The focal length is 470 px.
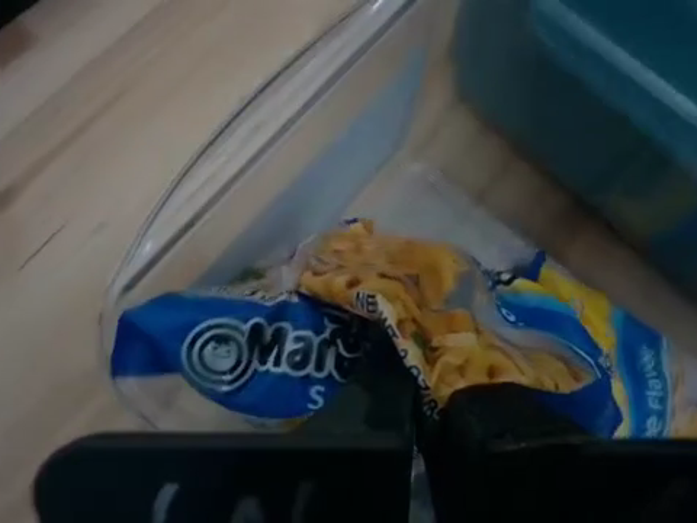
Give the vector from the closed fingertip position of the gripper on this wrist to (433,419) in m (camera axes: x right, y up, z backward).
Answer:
(-0.002, -0.007, 0.028)

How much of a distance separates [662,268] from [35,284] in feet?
0.897

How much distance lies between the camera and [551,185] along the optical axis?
0.734ft

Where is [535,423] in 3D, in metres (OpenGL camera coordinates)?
(0.025, -0.021, -0.060)

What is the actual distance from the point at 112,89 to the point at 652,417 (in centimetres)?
25.9

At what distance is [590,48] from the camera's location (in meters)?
0.150

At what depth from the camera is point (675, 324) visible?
0.702 feet

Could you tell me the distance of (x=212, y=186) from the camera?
0.113 meters

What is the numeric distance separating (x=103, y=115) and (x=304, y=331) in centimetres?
16.4

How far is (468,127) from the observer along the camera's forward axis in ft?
0.754

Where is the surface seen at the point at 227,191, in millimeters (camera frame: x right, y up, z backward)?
(-29, 17, -116)

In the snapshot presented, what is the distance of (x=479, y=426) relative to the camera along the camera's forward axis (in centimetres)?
6.1

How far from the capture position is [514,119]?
20.9 cm

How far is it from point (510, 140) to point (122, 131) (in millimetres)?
176

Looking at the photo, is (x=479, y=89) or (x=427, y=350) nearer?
(x=427, y=350)

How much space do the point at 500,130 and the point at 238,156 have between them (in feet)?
0.494

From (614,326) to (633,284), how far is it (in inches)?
2.10

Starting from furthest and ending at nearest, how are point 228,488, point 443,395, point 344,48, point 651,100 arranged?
point 651,100 → point 344,48 → point 443,395 → point 228,488

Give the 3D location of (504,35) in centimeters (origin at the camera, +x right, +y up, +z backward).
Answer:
(5.9, 8.5, -17.3)

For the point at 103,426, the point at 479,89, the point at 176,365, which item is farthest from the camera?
the point at 479,89

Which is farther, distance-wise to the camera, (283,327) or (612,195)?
(612,195)

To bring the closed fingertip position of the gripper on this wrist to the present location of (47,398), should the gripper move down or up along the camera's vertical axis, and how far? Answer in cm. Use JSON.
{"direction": "down", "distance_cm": 3.1}

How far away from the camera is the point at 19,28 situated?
217mm

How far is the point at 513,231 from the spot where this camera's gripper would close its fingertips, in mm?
129

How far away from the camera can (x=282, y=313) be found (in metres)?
0.105

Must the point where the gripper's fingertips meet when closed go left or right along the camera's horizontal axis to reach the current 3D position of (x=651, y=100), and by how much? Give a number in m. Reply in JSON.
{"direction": "right", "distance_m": 0.084}

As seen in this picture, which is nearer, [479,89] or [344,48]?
[344,48]
